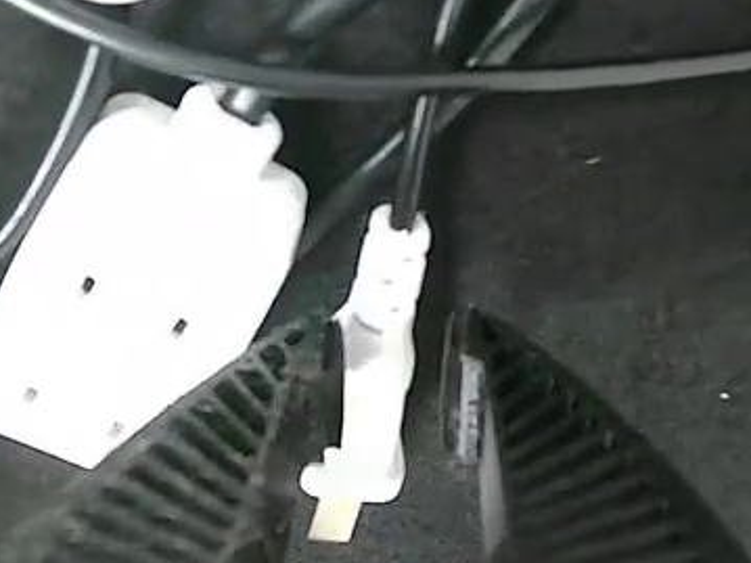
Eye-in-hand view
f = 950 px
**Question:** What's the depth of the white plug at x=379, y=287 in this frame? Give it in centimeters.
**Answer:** 11.8 centimeters, roughly.

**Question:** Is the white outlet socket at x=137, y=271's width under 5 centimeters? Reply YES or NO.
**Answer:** YES

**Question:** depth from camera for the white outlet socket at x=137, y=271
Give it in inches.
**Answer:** Its depth is about 4.5 inches.

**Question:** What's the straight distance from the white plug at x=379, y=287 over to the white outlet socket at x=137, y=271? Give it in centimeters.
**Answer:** Just about 3.0 centimeters.

